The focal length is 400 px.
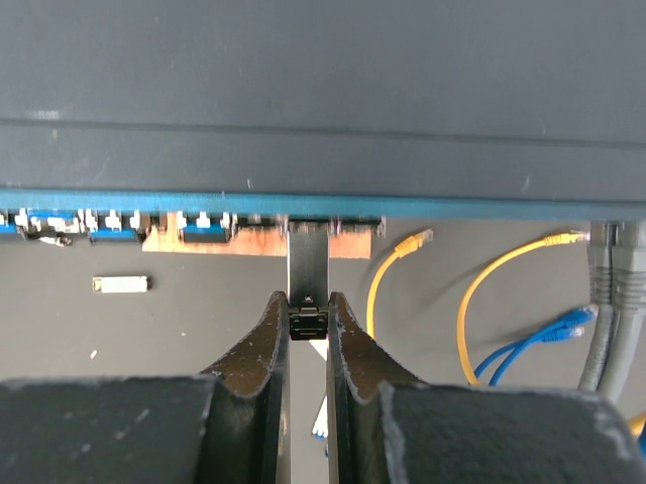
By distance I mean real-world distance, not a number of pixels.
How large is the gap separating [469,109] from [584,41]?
3.6cm

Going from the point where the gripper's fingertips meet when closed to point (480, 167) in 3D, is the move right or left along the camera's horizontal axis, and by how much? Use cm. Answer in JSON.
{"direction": "right", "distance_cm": 4.5}

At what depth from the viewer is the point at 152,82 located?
9.4 cm

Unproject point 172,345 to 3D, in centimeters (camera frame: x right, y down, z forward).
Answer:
(-15.0, 10.0, 39.2)

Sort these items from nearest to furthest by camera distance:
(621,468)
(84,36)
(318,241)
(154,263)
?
(621,468), (84,36), (318,241), (154,263)

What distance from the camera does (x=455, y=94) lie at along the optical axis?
3.99 inches

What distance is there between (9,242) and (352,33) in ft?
1.401

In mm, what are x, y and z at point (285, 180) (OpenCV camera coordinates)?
(-9, -16, 99)

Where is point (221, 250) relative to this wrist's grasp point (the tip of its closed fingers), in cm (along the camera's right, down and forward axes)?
(-9.5, -1.5, 23.6)

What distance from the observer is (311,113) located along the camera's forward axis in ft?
0.322

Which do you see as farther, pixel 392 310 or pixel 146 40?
pixel 392 310

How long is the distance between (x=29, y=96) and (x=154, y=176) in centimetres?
3.4

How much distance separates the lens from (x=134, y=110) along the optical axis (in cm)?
9.4

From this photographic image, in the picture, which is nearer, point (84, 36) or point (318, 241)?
point (84, 36)

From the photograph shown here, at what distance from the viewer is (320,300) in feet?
0.423

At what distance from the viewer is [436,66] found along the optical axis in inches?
3.95

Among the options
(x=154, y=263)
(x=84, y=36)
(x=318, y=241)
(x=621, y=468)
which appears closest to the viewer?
(x=621, y=468)

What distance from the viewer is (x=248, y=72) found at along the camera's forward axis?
0.315ft

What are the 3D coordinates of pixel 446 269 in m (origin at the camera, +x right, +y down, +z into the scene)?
(0.127, 0.025, 0.405)

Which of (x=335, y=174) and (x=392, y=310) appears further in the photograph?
(x=392, y=310)

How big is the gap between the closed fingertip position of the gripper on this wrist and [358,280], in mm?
255

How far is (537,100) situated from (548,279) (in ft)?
1.190

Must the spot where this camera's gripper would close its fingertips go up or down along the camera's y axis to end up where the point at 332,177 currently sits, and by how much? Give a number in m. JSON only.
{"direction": "up", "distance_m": 0.037}

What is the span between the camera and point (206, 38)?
0.311 ft

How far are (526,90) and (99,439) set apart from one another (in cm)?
11.6

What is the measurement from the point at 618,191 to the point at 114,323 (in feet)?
1.355

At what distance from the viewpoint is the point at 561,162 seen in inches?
4.14
